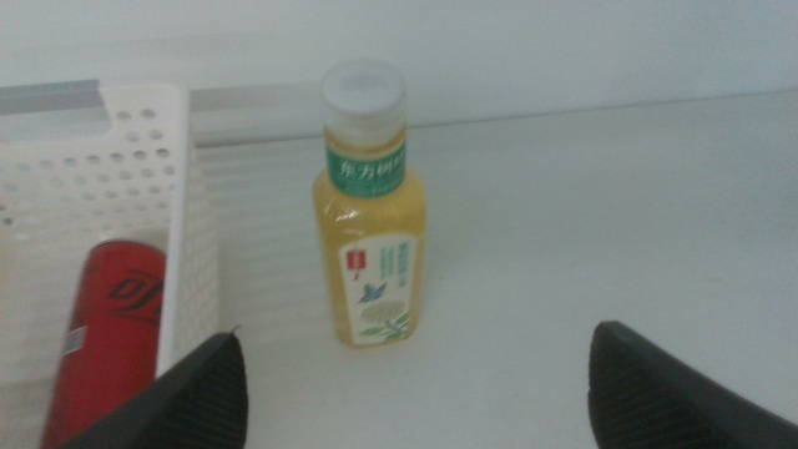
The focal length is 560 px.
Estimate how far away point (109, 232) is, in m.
0.436
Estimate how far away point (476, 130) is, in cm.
55.5
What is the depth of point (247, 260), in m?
0.450
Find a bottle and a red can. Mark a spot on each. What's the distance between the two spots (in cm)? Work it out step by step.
Bottle: pixel (369, 203), depth ≈ 28.9 cm
Red can: pixel (106, 369), depth ≈ 30.4 cm
Offset across the image ≈ 16.7 cm
Depth offset = 30.4 - 28.9 = 1.5 cm
Distance = √(offset across the image² + depth offset²) = √(16.7² + 1.5²) = 16.8 cm
